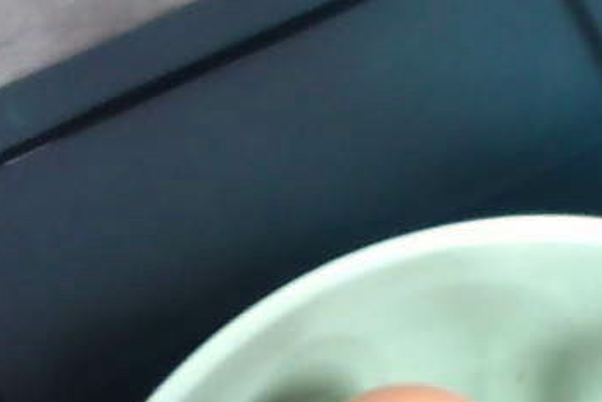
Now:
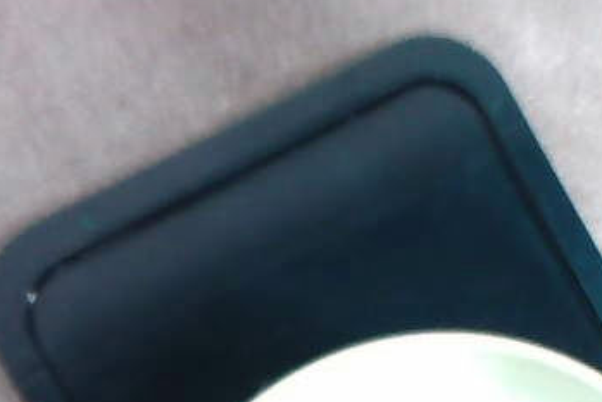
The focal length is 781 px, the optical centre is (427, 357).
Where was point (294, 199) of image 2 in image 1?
[304, 96]
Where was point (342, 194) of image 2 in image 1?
[371, 91]
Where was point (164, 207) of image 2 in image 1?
[123, 101]
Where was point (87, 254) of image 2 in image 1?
[11, 164]
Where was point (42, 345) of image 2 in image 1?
out of view
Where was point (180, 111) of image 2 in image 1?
out of view
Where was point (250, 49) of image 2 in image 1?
out of view
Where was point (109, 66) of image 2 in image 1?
out of view
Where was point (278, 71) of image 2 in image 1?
out of view
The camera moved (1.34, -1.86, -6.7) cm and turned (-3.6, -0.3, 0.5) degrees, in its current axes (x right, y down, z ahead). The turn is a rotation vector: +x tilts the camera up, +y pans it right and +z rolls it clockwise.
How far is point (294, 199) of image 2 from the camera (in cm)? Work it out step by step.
In image 1: (304, 96)
Lens distortion: small
Without the rotation = (304, 96) rotated by (3.6, 0.3, -0.5) degrees = (303, 42)
Disparity in y = 42 - 199 = -157 px
Pixels from centre = 42 - 357 = -315 px
Depth = (focal length × move down - pixels from centre × move ahead) / disparity = (781 × (-1.86) - (-315) × (-6.7)) / (-157) = (-1452.66 - 2110.5) / (-157) = -3563.16 / (-157) = 22.7 cm
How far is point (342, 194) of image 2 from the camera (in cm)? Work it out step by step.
In image 1: (371, 91)
Lens distortion: small
Without the rotation = (371, 91) rotated by (3.6, 0.3, -0.5) degrees = (371, 36)
Disparity in y = 36 - 194 = -158 px
Pixels from centre = 36 - 357 = -321 px
Depth = (focal length × move down - pixels from centre × move ahead) / disparity = (781 × (-1.86) - (-321) × (-6.7)) / (-158) = (-1452.66 - 2150.7) / (-158) = -3603.36 / (-158) = 22.8 cm
